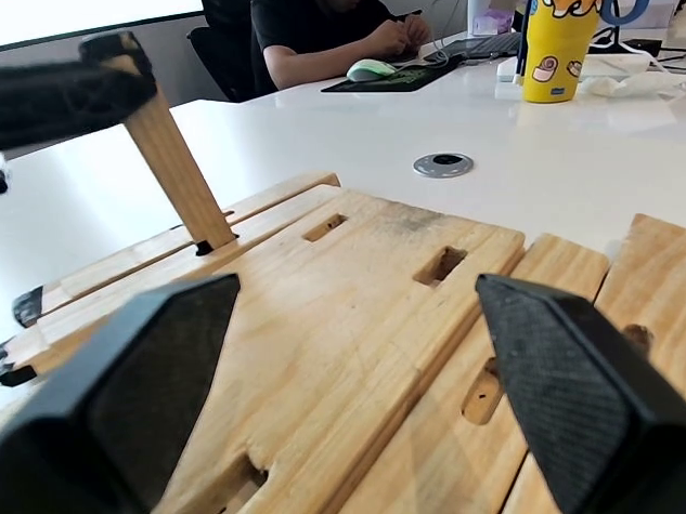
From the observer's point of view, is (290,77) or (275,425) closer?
(275,425)

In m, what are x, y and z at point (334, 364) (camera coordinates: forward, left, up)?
(0.130, 0.003, -0.043)

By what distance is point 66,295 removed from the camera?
20.6cm

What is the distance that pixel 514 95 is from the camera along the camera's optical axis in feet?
1.718

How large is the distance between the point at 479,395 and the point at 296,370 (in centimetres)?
6.9

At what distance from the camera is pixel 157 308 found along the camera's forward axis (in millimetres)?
68

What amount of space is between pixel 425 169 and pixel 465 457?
279 millimetres

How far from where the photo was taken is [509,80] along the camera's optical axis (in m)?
0.594

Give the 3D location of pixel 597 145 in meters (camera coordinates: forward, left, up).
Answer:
(0.328, -0.252, 0.110)

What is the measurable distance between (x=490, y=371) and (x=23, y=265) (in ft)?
1.215

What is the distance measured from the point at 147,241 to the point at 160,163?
0.272 ft

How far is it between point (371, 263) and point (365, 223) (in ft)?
0.146

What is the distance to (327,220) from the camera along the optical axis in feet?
0.752

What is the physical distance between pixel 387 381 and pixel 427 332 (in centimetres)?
2.9

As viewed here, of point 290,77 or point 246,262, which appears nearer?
point 246,262

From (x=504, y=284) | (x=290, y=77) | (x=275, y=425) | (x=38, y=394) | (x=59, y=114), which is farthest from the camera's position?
(x=290, y=77)

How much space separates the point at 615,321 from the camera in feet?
0.429

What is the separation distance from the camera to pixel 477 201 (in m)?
0.269

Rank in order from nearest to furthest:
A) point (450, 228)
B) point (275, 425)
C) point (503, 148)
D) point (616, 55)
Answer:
1. point (275, 425)
2. point (450, 228)
3. point (503, 148)
4. point (616, 55)

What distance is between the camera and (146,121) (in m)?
0.173

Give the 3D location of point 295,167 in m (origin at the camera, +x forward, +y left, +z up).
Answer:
(0.393, 0.056, 0.105)

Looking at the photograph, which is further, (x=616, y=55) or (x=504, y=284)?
(x=616, y=55)

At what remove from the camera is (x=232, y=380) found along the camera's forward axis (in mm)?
131
